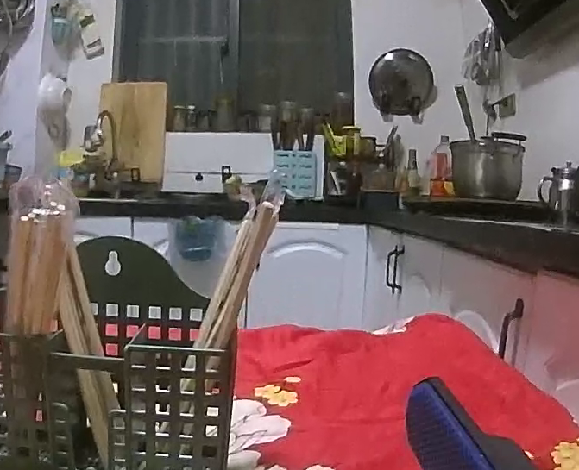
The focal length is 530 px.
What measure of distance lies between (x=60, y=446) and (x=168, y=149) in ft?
7.13

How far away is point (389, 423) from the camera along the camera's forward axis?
0.42 meters

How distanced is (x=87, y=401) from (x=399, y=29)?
2.38 m

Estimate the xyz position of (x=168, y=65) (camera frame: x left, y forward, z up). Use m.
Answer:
(0.581, 2.496, 0.850)

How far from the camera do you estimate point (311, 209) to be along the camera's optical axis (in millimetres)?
1820

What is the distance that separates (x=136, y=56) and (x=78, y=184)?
744 millimetres

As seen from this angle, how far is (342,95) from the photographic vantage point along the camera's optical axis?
2383 millimetres

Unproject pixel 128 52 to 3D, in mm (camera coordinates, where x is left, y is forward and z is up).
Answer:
(789, 2474, 930)

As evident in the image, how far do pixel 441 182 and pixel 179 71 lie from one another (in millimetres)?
1382

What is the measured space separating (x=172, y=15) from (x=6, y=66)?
2.946 feet

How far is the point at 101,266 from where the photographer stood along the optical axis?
0.35 metres

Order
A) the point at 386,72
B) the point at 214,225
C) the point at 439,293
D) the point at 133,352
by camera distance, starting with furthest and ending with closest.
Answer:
the point at 386,72 → the point at 214,225 → the point at 439,293 → the point at 133,352

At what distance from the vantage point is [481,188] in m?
1.43

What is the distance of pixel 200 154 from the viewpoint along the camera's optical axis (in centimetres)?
236.0

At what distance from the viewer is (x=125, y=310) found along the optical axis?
0.35m

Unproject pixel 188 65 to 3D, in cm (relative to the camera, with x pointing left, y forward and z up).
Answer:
(48.0, 249.5, 83.8)

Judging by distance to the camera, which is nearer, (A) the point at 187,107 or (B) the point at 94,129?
(B) the point at 94,129

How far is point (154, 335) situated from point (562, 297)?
434 mm

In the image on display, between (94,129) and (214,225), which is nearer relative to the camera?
(214,225)

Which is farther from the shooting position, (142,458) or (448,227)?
(448,227)

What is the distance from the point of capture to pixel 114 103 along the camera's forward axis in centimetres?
230.3

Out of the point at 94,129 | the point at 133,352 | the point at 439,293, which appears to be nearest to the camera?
the point at 133,352

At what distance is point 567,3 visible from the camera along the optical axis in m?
1.22
